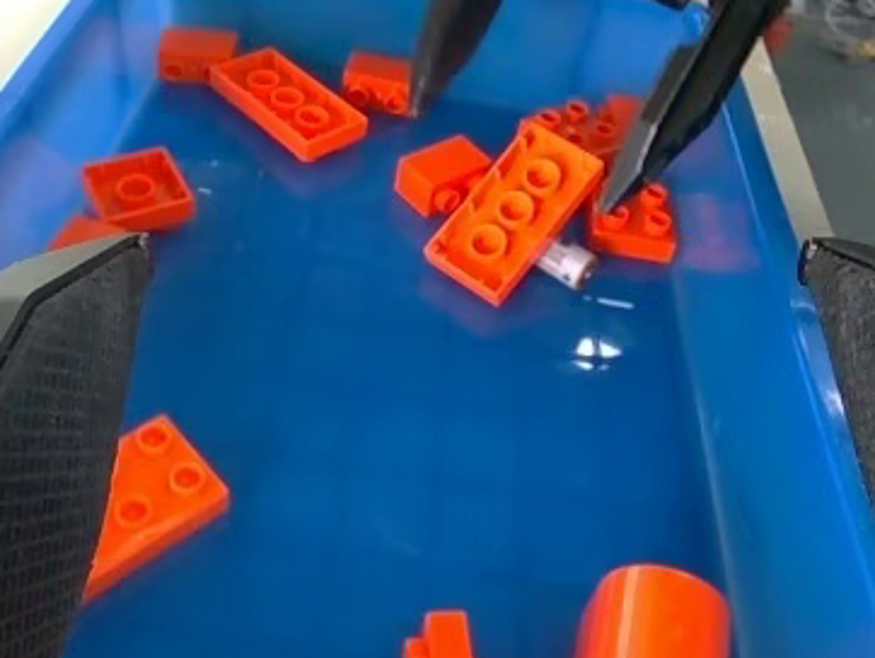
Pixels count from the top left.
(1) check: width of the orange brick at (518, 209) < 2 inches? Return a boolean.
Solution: True
